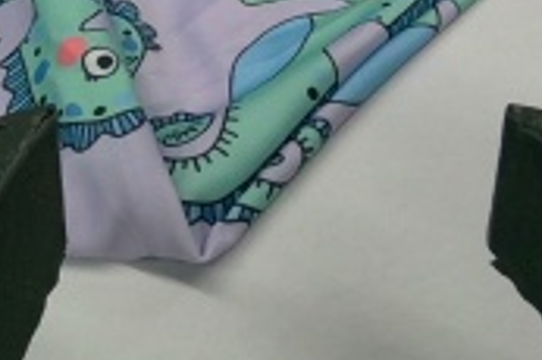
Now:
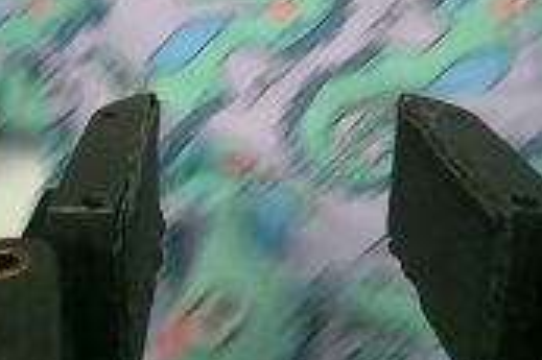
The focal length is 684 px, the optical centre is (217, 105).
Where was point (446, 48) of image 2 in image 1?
out of view
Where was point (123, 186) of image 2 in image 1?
on the gripper
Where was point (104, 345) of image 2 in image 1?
on the gripper
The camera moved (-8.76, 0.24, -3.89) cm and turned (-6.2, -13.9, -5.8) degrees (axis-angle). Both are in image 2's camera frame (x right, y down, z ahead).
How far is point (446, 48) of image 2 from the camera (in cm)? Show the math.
In image 1: out of view, so can't triangulate
Estimated depth ≈ 21.5 cm
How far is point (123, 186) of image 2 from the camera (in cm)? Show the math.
In image 1: it moves with the camera, so can't triangulate
Estimated depth ≈ 8.0 cm
